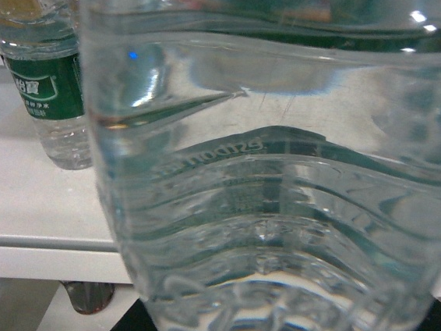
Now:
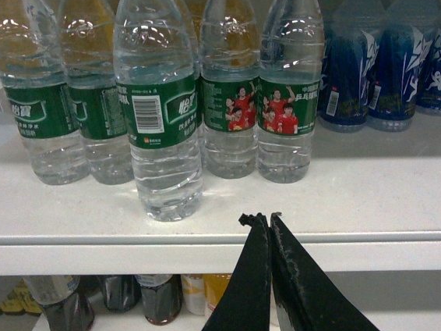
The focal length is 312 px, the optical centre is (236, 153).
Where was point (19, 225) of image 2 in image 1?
[33, 221]
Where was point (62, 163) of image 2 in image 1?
[78, 146]
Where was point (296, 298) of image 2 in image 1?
on the gripper
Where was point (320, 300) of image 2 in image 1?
on the gripper
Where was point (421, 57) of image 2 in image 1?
out of view
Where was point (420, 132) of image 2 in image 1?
out of view
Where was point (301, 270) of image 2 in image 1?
on the gripper
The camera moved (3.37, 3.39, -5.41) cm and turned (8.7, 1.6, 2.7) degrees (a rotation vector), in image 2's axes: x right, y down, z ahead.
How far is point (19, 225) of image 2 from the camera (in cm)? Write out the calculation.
In image 1: (33, 221)
Lens distortion: small
With the camera's turn undone = (33, 221) rotated by (-8.7, -1.6, -2.7) degrees = (15, 285)
Parallax in y = 285 − 225 = 60 px
Pixels from centre = 285 − 153 = 132 px
Depth = (focal length × move down − pixels from centre × move ahead) / parallax = (312 × 3.39 − 132 × (-5.41)) / 60 = (1057.68 − (-714.12)) / 60 = 1771.8 / 60 = 29.5 cm
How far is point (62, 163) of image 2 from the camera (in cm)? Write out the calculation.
In image 1: (78, 146)
Lens distortion: small
With the camera's turn undone = (78, 146) rotated by (-8.7, -1.6, -2.7) degrees = (66, 202)
Parallax in y = 202 − 163 = 39 px
Pixels from centre = 202 − 153 = 49 px
Depth = (focal length × move down − pixels from centre × move ahead) / parallax = (312 × 3.39 − 49 × (-5.41)) / 39 = (1057.68 − (-265.09)) / 39 = 1322.77 / 39 = 33.9 cm
